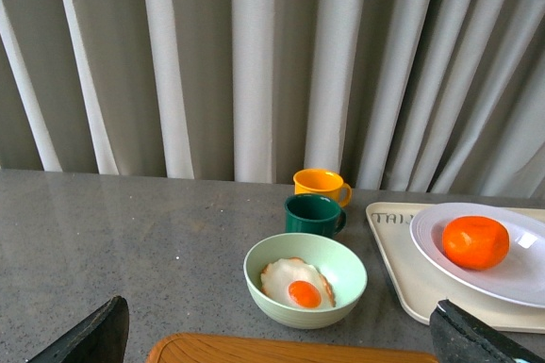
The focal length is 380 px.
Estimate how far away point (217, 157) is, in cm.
71.9
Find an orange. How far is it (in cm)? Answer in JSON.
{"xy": [474, 239], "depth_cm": 45.3}
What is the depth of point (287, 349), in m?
0.364
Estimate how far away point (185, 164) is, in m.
0.689
